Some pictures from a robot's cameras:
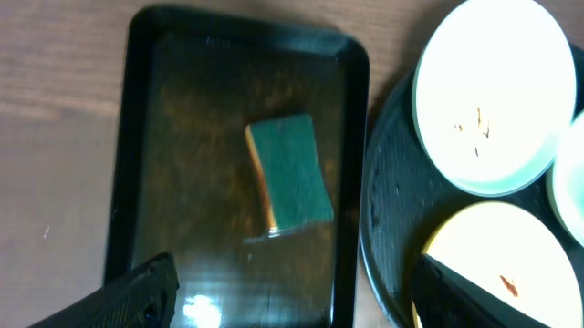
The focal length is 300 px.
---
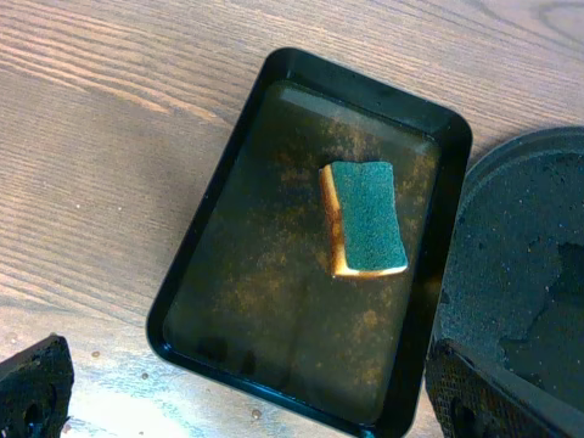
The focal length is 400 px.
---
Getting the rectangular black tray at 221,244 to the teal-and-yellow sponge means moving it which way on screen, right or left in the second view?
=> right
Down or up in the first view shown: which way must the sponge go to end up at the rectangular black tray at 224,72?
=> up
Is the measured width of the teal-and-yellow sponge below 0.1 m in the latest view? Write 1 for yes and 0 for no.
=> 1
